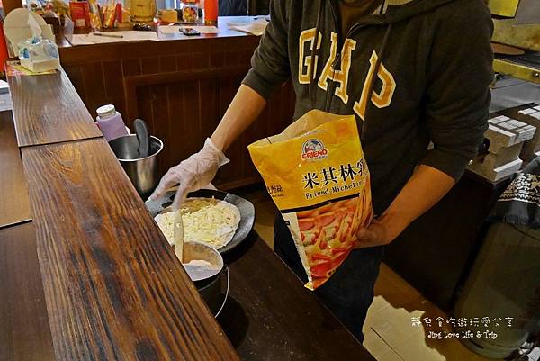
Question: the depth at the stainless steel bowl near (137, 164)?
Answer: roughly 1524 mm

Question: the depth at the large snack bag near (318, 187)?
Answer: roughly 1181 mm

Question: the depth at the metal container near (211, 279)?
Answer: roughly 1195 mm

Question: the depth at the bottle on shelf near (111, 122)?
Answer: roughly 1693 mm

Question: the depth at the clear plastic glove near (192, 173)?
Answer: roughly 1501 mm

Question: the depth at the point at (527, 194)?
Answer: roughly 1981 mm

